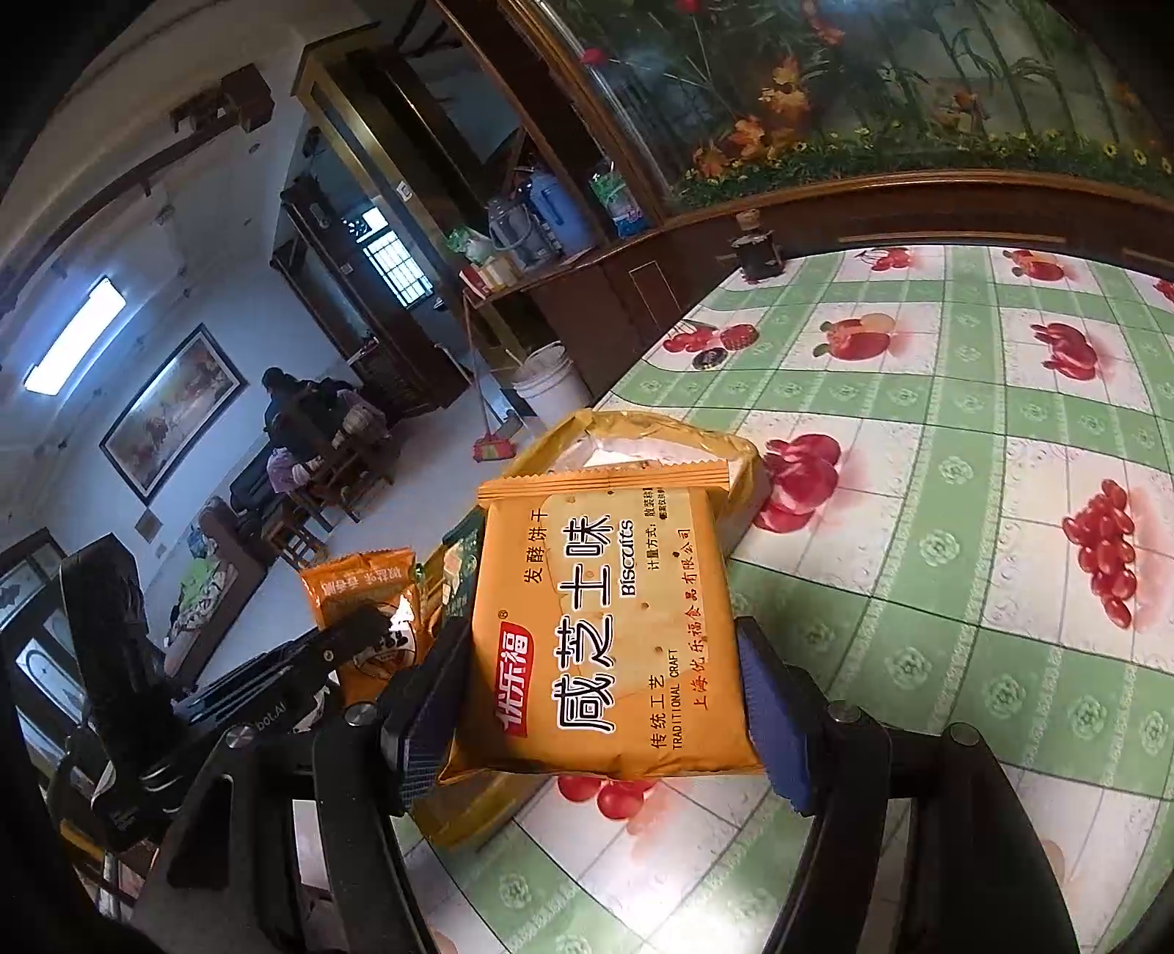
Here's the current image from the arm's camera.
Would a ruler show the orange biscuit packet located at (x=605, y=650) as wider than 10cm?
No

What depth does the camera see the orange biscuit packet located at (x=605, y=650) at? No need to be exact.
I'd estimate 10cm.

